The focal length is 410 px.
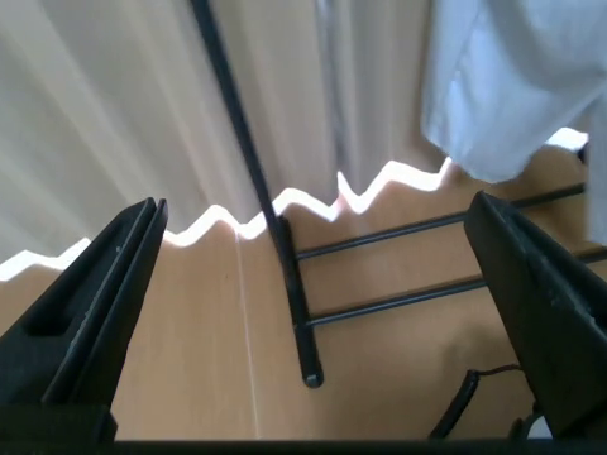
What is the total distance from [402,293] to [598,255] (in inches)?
15.85

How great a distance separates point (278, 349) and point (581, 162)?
82.9 cm

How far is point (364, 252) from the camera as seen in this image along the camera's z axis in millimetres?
939

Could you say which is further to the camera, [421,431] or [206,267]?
[206,267]

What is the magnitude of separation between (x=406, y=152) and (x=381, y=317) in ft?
1.187

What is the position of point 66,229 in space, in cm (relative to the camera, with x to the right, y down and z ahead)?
(-52.5, 0.4, 87.9)

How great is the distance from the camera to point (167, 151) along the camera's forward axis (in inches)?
30.21

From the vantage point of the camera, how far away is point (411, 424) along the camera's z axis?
73.0cm

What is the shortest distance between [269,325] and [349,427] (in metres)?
0.254

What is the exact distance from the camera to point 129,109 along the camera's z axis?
0.671 meters

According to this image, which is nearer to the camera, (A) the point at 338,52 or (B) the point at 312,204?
(A) the point at 338,52

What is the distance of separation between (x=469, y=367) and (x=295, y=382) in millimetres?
330

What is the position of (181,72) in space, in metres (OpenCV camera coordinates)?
(-0.190, -0.243, 0.628)

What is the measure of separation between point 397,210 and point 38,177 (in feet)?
2.512

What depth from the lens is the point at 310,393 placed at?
0.787 meters

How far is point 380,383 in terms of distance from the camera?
0.779 metres

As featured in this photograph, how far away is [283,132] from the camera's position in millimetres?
765

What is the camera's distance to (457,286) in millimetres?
860

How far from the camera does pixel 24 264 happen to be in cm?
97.2

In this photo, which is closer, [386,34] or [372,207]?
[386,34]

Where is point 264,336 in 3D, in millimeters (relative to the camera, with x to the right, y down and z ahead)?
(-82, 230, 861)
